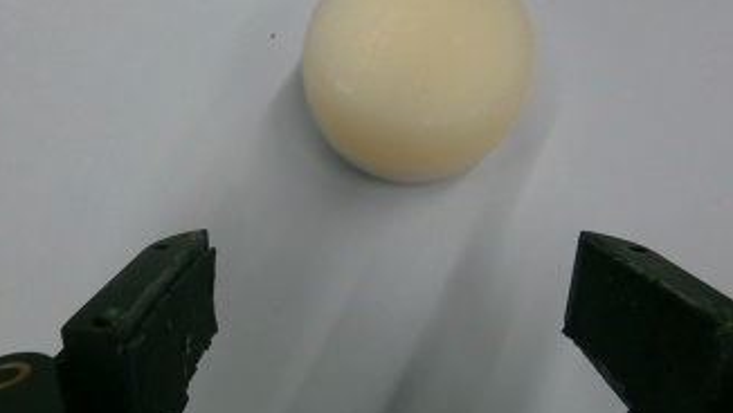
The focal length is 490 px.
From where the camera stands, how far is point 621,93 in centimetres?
17.2

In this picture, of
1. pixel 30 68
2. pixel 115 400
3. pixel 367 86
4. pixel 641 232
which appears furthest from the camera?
pixel 30 68

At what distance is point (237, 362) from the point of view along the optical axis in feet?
0.475

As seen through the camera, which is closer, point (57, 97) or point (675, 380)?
point (675, 380)

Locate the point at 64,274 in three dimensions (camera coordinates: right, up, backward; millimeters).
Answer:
(-99, -23, -155)

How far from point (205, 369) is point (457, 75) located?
11.2 centimetres

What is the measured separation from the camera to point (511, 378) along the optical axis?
14.2 cm

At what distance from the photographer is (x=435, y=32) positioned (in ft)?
0.436

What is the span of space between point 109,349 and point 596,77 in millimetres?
172

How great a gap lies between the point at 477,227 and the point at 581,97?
0.198 ft

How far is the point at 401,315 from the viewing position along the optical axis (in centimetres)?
14.8

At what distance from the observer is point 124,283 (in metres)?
0.073

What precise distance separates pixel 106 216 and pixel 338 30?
3.87 inches

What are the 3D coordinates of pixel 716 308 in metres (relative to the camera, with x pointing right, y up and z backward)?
(0.049, -0.014, -0.068)

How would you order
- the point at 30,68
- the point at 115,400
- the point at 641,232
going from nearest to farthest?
the point at 115,400 < the point at 641,232 < the point at 30,68

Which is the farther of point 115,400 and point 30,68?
point 30,68

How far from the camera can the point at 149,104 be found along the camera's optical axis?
0.173 meters

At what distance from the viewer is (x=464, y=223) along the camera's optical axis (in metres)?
0.158

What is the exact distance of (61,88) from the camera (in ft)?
0.578

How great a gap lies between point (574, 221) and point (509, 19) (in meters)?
0.065

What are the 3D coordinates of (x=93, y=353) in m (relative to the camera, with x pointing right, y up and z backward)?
(-0.036, -0.019, -0.062)

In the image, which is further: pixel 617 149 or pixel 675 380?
pixel 617 149

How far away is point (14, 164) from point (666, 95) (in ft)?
0.747
